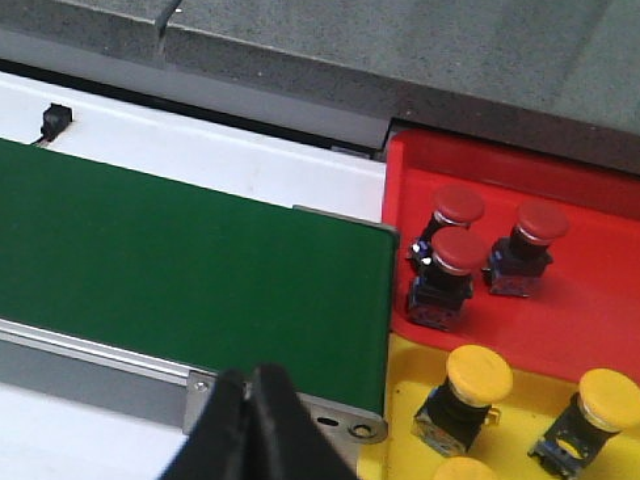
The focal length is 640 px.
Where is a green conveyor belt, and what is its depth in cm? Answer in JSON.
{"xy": [200, 277], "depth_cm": 40.7}
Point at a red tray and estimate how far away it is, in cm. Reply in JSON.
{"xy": [598, 312], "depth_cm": 51.6}
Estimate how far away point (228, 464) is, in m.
0.08
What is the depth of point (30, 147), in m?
0.47
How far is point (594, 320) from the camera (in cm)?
50.8
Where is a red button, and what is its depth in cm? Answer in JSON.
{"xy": [458, 203], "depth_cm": 47.2}
